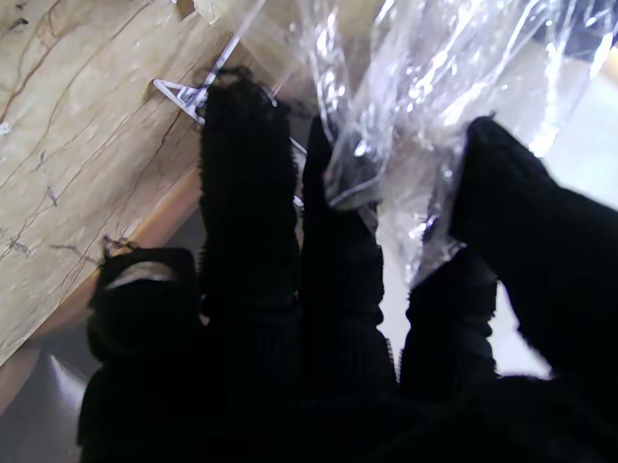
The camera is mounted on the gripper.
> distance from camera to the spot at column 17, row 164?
About 20.4 cm.
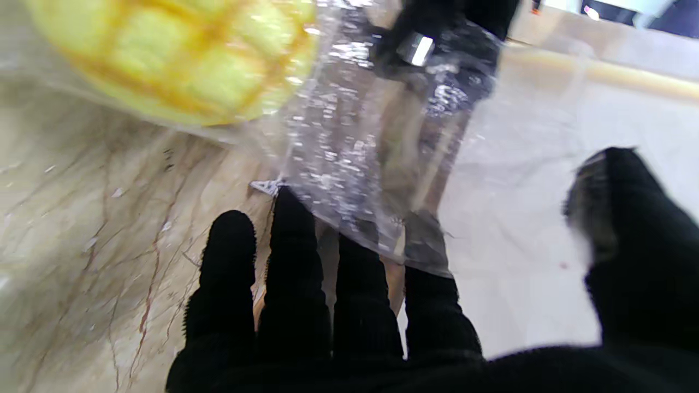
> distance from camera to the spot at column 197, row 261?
About 31.9 cm.
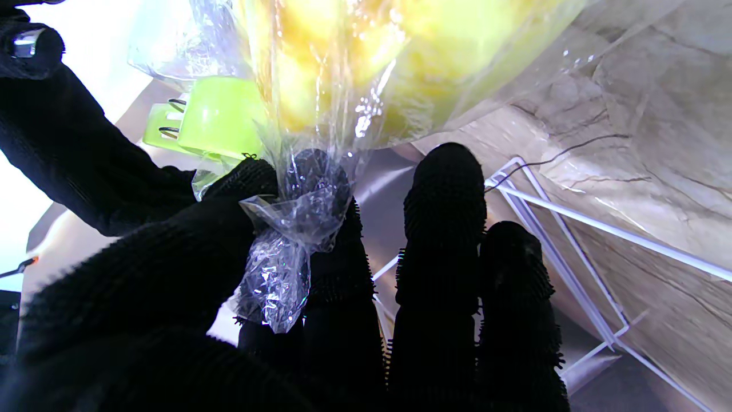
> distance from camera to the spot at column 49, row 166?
About 17.4 cm.
